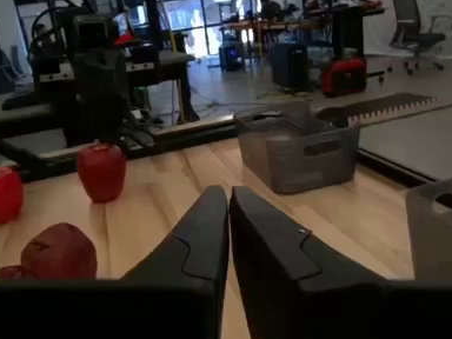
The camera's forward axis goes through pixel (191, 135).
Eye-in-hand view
Operator: How is the dark red apple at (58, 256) positioned relative to the gripper's fingertips? Answer with x, y, z in centimetres, where the camera axes are x right, y down, z forward.
Robot: -13.2, 8.8, 23.2
